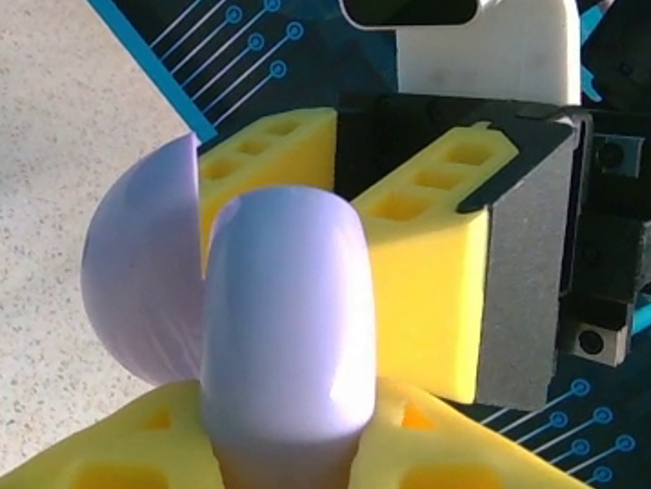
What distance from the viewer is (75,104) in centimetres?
54.7

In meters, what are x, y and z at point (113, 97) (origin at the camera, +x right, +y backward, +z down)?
(-0.186, -0.602, -0.129)

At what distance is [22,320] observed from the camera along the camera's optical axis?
1.259 ft

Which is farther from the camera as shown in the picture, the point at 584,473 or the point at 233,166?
the point at 584,473

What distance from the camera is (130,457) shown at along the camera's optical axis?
7.3 cm

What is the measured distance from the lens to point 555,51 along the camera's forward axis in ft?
0.59

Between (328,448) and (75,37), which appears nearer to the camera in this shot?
(328,448)

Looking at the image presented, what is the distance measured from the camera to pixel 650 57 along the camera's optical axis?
0.22 metres

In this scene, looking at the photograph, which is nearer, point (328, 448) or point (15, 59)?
point (328, 448)

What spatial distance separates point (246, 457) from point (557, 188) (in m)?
0.09

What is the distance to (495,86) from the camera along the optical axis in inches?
7.39

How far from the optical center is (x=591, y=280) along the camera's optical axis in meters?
0.17

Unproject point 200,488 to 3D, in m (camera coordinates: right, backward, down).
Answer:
(-0.012, -0.069, 0.023)

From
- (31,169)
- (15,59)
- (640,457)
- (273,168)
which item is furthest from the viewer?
(640,457)

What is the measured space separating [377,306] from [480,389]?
0.03 meters

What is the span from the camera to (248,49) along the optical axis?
72.0 cm

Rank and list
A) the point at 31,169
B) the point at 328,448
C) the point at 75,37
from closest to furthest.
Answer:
the point at 328,448
the point at 31,169
the point at 75,37

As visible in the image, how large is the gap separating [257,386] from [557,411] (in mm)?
745

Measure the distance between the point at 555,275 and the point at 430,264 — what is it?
0.125 feet

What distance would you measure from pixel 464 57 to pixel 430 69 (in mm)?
10

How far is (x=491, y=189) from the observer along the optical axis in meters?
0.13

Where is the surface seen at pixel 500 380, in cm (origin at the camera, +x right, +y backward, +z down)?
(3.2, -13.6, 2.5)

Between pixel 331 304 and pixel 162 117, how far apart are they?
61.2cm
